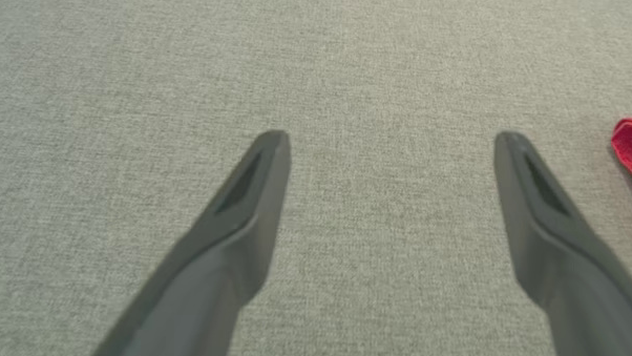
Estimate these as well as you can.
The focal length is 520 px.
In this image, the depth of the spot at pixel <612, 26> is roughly 12.4 in.
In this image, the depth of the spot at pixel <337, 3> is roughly 12.0 in.
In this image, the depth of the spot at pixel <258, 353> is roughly 6.7 in.
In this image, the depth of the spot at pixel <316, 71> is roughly 10.1 in.
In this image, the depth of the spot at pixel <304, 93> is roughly 9.6 in.
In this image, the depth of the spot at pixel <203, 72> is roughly 9.8 in.
